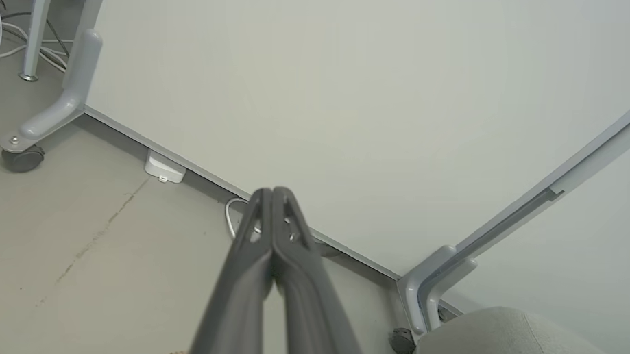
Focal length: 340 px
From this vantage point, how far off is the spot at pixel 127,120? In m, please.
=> 0.71
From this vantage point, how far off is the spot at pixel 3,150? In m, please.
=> 0.55
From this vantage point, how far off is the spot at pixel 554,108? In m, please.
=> 0.69
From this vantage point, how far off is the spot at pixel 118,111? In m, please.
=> 0.70
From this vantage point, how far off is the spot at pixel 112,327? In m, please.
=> 0.50
